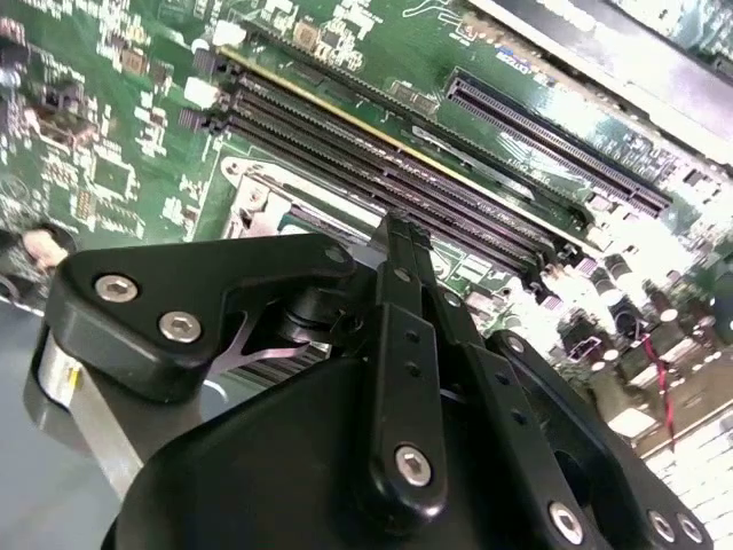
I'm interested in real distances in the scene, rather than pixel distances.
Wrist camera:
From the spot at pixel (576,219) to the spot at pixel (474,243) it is 1.5 inches.
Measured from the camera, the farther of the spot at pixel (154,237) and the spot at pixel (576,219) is the spot at pixel (154,237).
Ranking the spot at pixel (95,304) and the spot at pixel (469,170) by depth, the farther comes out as the spot at pixel (469,170).
